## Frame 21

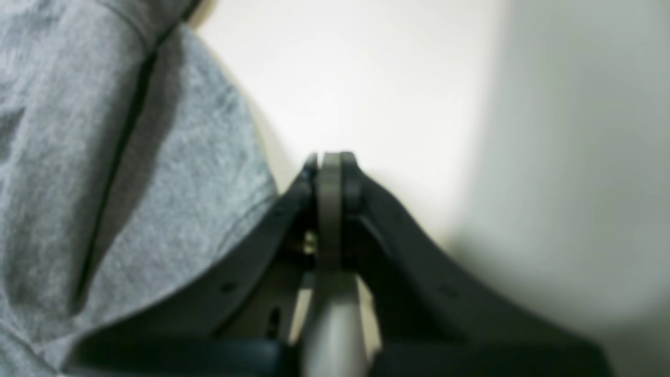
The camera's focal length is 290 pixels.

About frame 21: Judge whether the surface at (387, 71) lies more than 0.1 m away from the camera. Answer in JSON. {"answer": true}
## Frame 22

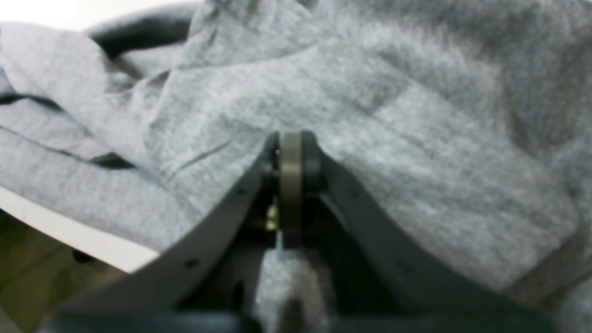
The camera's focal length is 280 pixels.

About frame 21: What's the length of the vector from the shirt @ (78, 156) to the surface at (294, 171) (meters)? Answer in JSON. {"answer_m": 0.102}
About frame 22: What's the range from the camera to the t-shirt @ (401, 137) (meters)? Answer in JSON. {"answer_m": 0.134}
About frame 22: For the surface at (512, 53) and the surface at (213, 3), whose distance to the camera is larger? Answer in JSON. {"answer": "surface at (213, 3)"}
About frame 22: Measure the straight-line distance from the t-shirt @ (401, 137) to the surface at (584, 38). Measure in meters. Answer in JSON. {"answer_m": 0.086}
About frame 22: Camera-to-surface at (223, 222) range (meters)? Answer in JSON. {"answer_m": 0.072}
